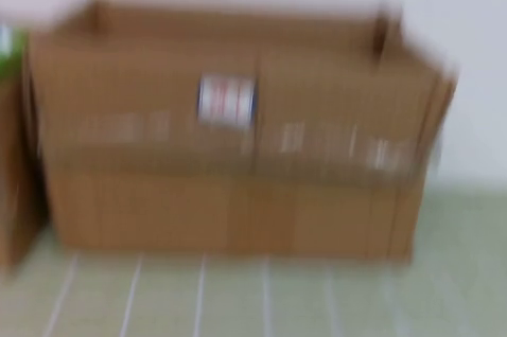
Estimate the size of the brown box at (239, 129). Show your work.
Real span ≈ 28.5 cm
Edges: (33, 119), (432, 140)
Span in the image = √((432 − 33)² + (140 − 119)²) = 400 px
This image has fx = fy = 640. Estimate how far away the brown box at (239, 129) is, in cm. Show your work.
Distance = focal length × real span ÷ span in the image = 640 × 28.5 ÷ 400 = 45.6 cm
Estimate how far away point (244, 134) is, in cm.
46.3
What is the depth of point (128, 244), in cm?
51.3
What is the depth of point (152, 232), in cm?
50.9
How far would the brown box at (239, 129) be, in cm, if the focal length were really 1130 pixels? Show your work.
Distance = focal length × real span ÷ span in the image = 1130 × 28.5 ÷ 400 = 80.5 cm
